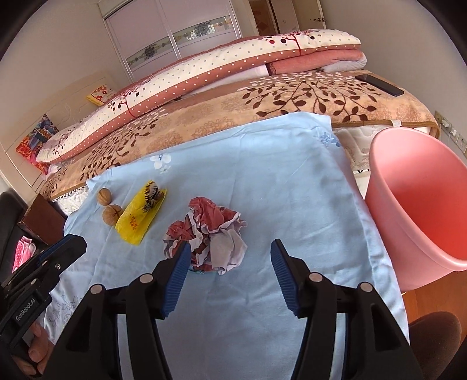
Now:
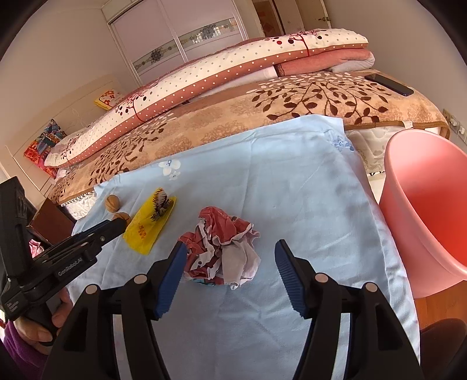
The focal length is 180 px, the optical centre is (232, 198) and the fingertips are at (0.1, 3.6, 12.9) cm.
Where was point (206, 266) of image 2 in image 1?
[194, 252]
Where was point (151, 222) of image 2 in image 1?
[142, 213]
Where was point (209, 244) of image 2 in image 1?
[198, 231]
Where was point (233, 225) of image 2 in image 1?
[221, 214]
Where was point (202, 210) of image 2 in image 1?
[191, 200]
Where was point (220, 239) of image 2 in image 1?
[208, 227]
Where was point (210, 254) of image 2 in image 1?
[198, 240]
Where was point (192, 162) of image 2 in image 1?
[182, 156]
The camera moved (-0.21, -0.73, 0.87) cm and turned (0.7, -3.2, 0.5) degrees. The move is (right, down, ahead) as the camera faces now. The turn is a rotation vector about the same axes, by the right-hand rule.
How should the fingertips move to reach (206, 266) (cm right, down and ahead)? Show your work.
Match in image 1: (194, 252)
Lens distortion: small
With the camera's turn undone = (194, 252) rotated by (-0.7, 3.2, -0.5) degrees = (205, 254)
Parallax in y = 254 - 266 = -12 px
Pixels from centre = 254 - 198 = 56 px
Depth = (focal length * move down - pixels from centre * move ahead) / parallax = (180 * (-0.73) - 56 * 0.87) / (-12) = (-131.4 - 48.72) / (-12) = -180.12 / (-12) = 15.0 cm
Right of the camera: about -2.3 cm
Down from the camera: about 5.9 cm
Offset = (right, down, depth) - fingertips = (-2.3, 5.9, 15.0) - (0.1, 3.6, 12.9) = (-2.4, 2.3, 2.1) cm
Is that point where the fingertips would close? no
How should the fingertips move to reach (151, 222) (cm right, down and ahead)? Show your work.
Match in image 1: (142, 213)
Lens distortion: small
With the camera's turn undone = (142, 213) rotated by (-0.7, 3.2, -0.5) degrees = (154, 216)
Parallax in y = 216 - 222 = -6 px, too small to triangulate
Depth: about 21.7 cm
Right of the camera: about -10.5 cm
Down from the camera: about 3.0 cm
Offset = (right, down, depth) - fingertips = (-10.5, 3.0, 21.7) - (0.1, 3.6, 12.9) = (-10.6, -0.6, 8.8) cm
Is that point where the fingertips would close? no
